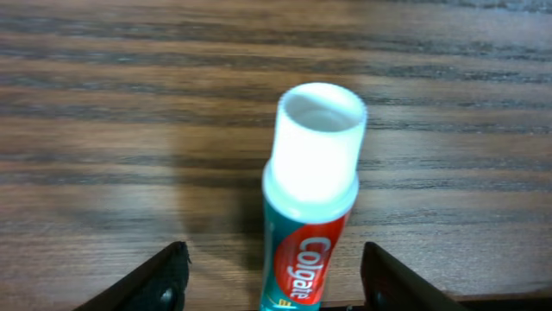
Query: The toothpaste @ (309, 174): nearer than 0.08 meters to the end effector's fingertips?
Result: Yes
